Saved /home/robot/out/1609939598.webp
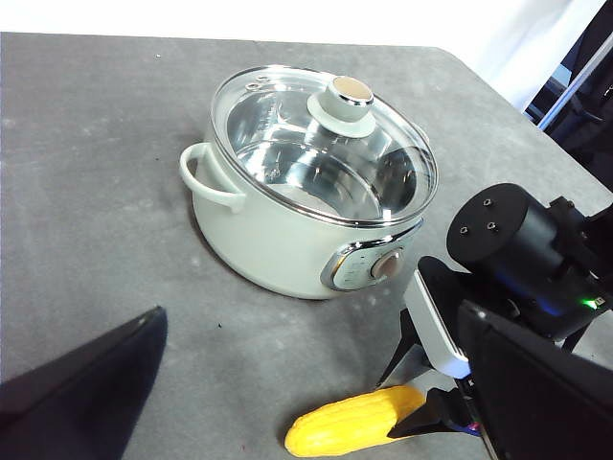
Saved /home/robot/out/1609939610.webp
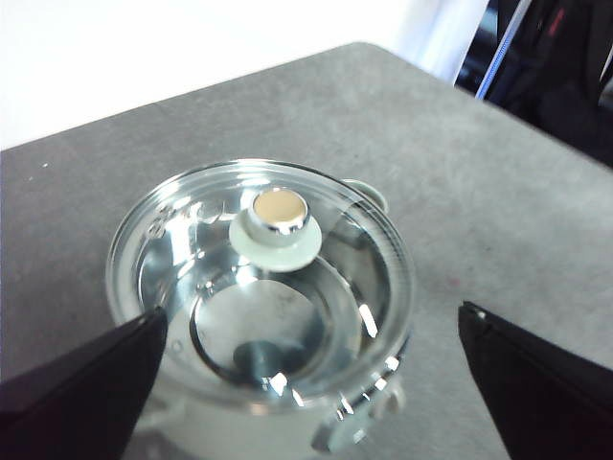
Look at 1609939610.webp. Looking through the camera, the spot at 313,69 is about 88.3 centimetres away.
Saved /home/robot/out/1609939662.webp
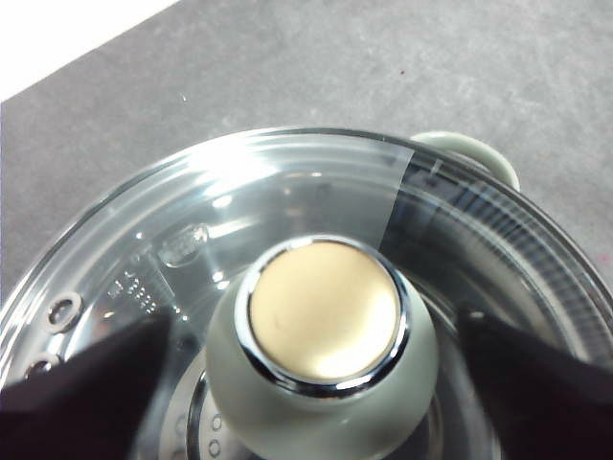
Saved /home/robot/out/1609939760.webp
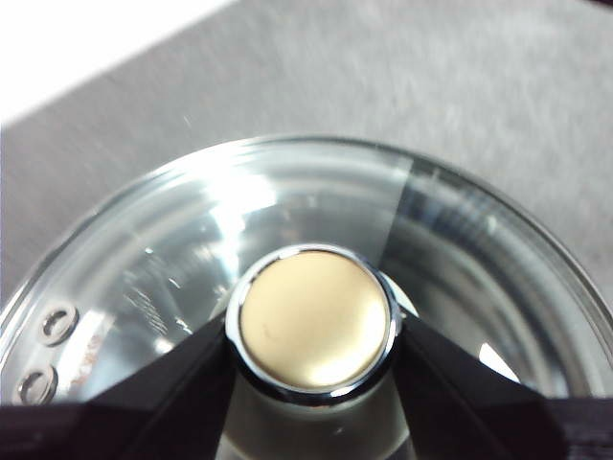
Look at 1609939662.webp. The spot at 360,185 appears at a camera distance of 22.5 centimetres.
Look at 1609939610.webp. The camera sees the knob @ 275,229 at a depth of 30.6 centimetres.
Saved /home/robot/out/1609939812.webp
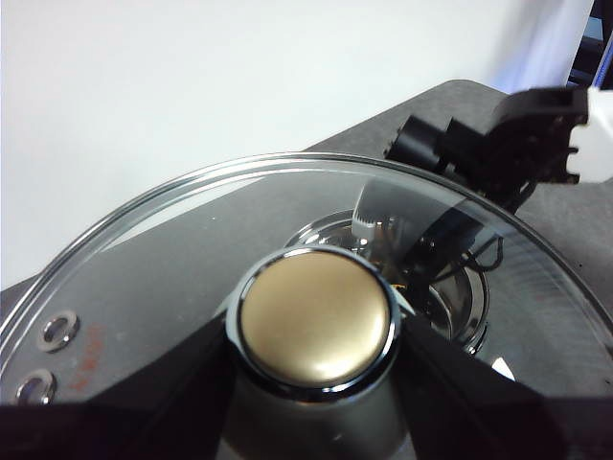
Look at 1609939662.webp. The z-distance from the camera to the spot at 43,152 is 40.1 centimetres.
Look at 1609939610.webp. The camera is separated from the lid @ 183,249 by 39.0 centimetres.
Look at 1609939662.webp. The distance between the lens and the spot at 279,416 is 11.8 centimetres.
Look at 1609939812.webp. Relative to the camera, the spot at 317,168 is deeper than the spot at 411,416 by 11.0 centimetres.
